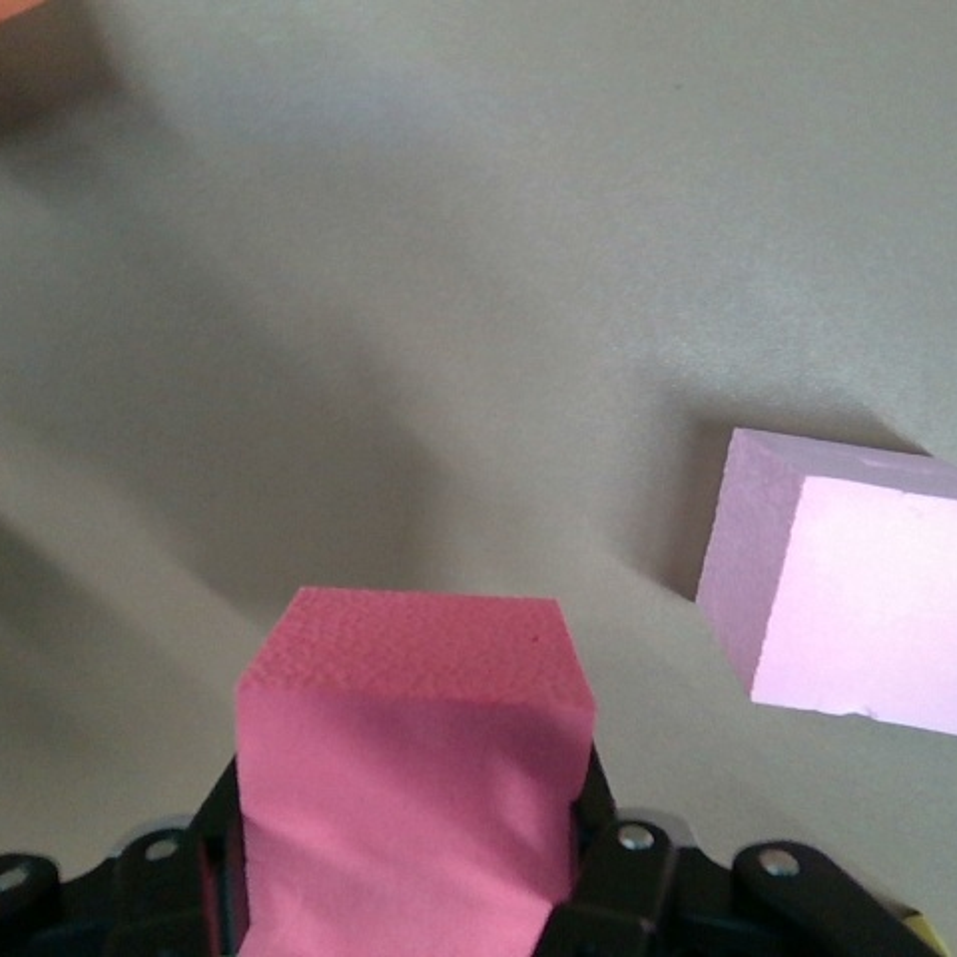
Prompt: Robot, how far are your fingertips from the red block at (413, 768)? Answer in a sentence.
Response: The gap between the jaw tips and the red block at (413, 768) is about 42 millimetres.

